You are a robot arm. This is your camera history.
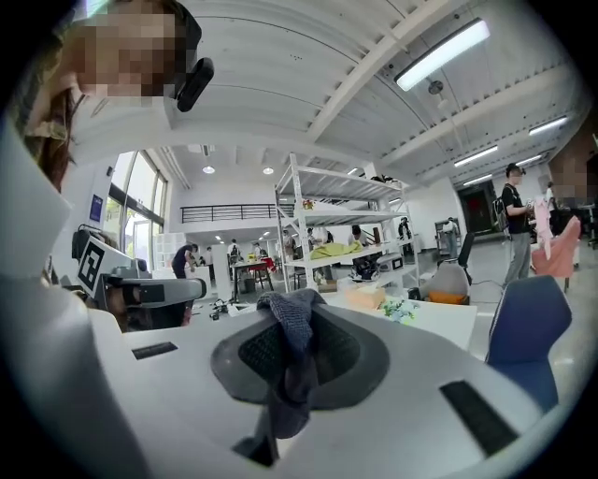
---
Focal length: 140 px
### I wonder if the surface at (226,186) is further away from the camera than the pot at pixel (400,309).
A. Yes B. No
A

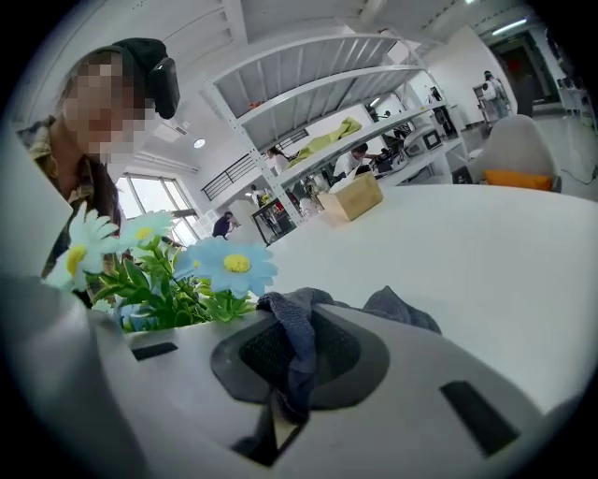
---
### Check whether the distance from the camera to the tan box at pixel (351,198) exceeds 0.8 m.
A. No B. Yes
A

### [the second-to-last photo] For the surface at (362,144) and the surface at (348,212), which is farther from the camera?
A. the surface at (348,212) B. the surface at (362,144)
B

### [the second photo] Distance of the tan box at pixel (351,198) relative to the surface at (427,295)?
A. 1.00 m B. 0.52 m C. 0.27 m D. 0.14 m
C

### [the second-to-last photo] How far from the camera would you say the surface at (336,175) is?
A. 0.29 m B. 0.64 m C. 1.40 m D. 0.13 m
C

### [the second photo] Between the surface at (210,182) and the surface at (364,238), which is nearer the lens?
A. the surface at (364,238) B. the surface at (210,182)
A

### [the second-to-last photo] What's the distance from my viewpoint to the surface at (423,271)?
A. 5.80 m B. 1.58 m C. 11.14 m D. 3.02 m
D

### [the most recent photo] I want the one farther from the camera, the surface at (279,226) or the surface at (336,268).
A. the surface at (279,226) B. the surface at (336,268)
A

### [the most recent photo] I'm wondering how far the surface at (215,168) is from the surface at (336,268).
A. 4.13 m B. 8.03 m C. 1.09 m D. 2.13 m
B

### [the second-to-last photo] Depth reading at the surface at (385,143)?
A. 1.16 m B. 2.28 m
B

